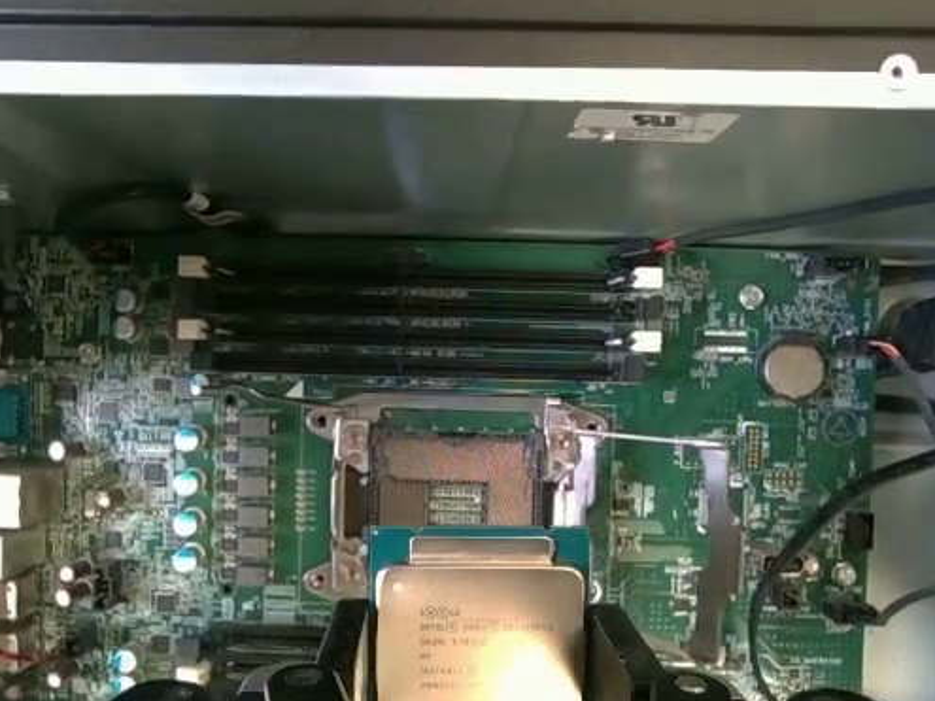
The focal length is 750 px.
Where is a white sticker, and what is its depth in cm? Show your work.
Position in the image: (609, 125)
Edges: (575, 124), (728, 127)
Apparent span = √((728 - 575)² + (127 - 124)²) = 153 px
True span ≈ 3.1 cm
Depth = focal length · true span / apparent span = 750 · 3.1 / 153 = 15.2 cm
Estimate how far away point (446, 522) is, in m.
0.258
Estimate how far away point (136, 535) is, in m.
0.267
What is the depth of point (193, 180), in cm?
21.0
